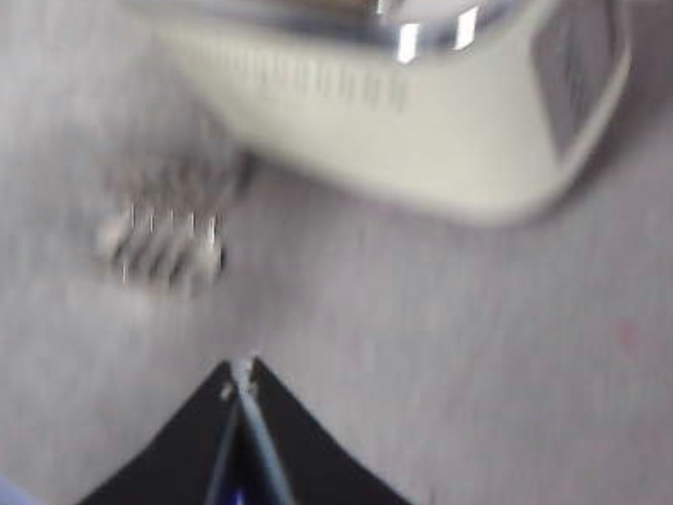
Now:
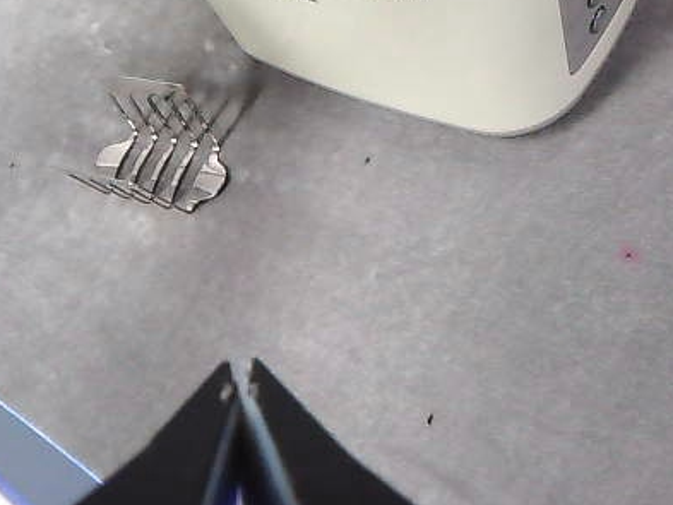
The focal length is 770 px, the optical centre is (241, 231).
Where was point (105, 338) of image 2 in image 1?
[103, 420]
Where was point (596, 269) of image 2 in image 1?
[593, 347]
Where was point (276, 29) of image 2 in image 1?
[271, 114]
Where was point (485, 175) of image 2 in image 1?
[479, 253]
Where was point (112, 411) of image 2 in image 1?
hidden
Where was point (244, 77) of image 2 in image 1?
[240, 158]
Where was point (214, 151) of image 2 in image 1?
[212, 231]
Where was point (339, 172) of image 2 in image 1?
[336, 250]
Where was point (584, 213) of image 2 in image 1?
[579, 290]
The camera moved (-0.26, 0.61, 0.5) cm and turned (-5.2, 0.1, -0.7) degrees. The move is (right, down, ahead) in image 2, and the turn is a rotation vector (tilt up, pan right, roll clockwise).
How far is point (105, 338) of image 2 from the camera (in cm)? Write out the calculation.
Same point in image 1: (103, 420)
Lens distortion: small
With the camera's turn undone = (103, 420) rotated by (5.2, -0.1, 0.7) degrees = (102, 346)
Parallax in y = 346 − 338 = 8 px, too small to triangulate
Estimated depth ≈ 51.0 cm
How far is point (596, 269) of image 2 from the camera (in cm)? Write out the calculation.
Same point in image 1: (593, 347)
Lens distortion: small
With the camera's turn undone = (593, 347) rotated by (5.2, -0.1, 0.7) degrees = (587, 280)
Parallax in y = 280 − 269 = 11 px
Pixels from centre = 280 − 231 = 49 px
Depth = (focal length × move down − pixels from centre × move ahead) / parallax = (770 × 0.61 − 49 × 0.5) / 11 = (469.7 − 24.5) / 11 = 445.2 / 11 = 40.5 cm
